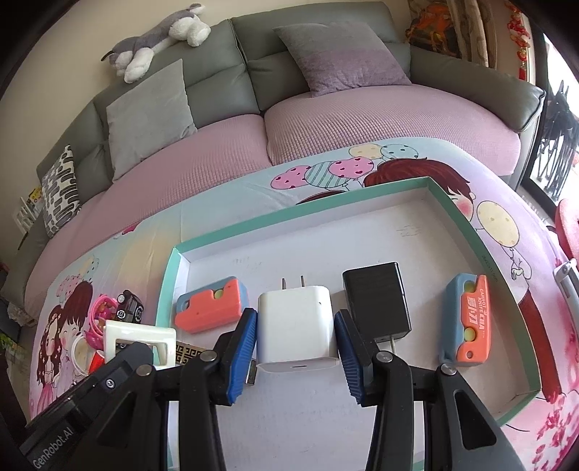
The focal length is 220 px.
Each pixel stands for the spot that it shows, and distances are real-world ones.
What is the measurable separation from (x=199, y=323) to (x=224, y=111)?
83.0 centimetres

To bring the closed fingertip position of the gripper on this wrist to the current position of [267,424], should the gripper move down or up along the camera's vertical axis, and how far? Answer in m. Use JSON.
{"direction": "down", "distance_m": 0.086}

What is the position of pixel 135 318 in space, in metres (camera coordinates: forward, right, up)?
(0.204, -0.184, -0.073)

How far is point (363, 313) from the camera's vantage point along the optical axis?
135 mm

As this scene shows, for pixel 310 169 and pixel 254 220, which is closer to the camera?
pixel 254 220

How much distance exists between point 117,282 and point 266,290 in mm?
255

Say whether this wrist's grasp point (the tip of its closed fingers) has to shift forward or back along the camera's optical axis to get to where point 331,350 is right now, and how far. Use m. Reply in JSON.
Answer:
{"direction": "back", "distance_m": 0.028}

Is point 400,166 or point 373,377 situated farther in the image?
point 400,166

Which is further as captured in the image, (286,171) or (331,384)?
(286,171)

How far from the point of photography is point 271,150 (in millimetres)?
457

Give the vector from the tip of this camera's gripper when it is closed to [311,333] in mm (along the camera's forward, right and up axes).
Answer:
(-23, 8, -2)

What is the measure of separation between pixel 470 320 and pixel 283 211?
0.187 metres

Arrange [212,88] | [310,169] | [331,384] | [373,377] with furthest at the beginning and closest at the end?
[212,88] → [310,169] → [331,384] → [373,377]

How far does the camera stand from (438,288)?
15.5 centimetres

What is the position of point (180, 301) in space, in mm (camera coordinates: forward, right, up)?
(189, -107, -43)

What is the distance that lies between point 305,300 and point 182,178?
0.440m

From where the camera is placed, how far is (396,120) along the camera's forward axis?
0.374 m

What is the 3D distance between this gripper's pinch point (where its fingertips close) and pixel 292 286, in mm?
64

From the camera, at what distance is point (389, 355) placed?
76 mm

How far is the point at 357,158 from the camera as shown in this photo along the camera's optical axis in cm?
29.2

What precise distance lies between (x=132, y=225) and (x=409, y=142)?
21.08 inches

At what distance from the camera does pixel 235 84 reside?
665mm

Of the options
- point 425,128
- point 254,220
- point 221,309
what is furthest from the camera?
point 425,128

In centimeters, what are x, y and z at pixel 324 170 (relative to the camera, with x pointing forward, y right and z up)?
(29.1, 4.3, 11.9)

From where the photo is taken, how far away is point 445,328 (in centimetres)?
12.6

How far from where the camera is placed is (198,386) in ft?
0.199

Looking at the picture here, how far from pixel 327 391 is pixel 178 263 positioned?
0.640 feet
